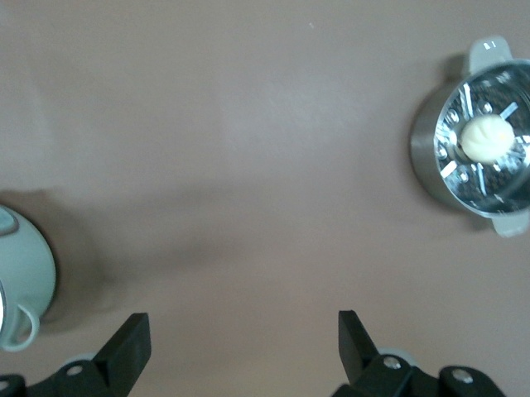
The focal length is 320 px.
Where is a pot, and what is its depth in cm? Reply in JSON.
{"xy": [21, 286], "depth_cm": 45.1}
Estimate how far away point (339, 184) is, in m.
0.56
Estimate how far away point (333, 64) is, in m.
0.52
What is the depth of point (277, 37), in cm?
51.2
